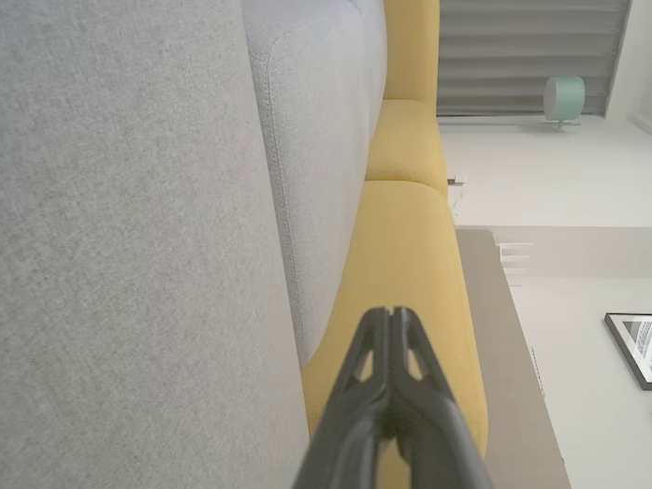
Operator: Which of these two is further from the camera: the spot at <470, 115>, the spot at <580, 367>? Reply in plain English.
Robot: The spot at <470, 115> is deeper.
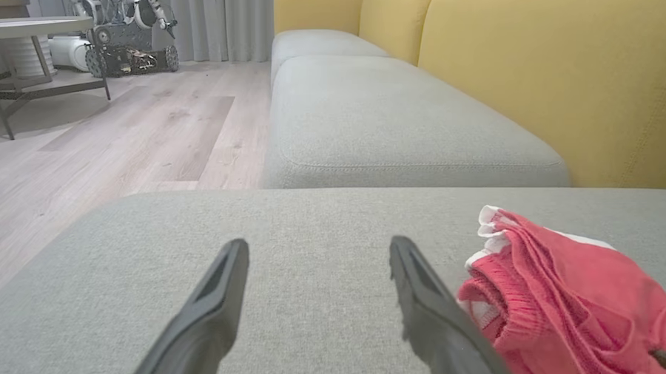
Operator: Which of these two is further from the camera: the spot at <459, 207>, the spot at <419, 171>? Reply in plain English.
Robot: The spot at <419, 171> is deeper.
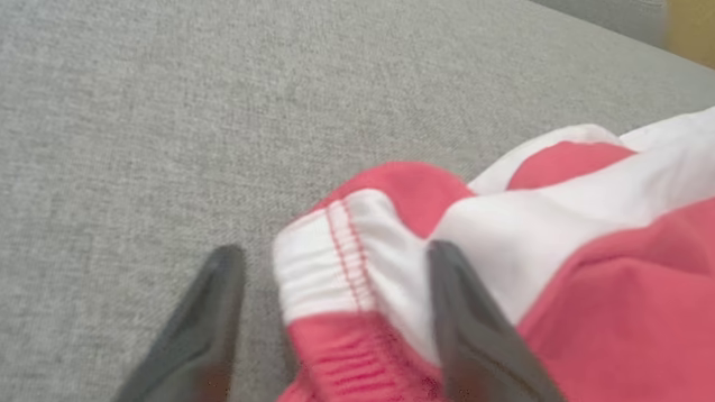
Operator: Which of these two is further from the camera: the spot at <478, 92>, the spot at <386, 120>? Reply in plain English.
Robot: The spot at <478, 92> is deeper.
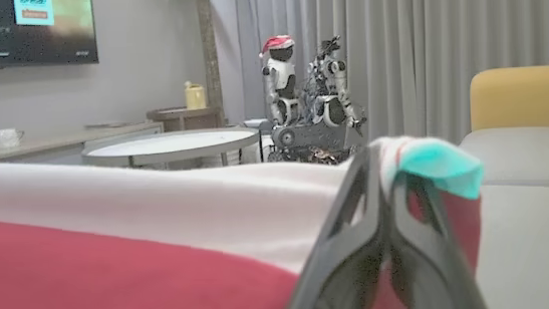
Operator: Which of these two is further from the camera: the spot at <497, 83>, the spot at <141, 33>? Reply in plain English.
Robot: The spot at <141, 33> is deeper.
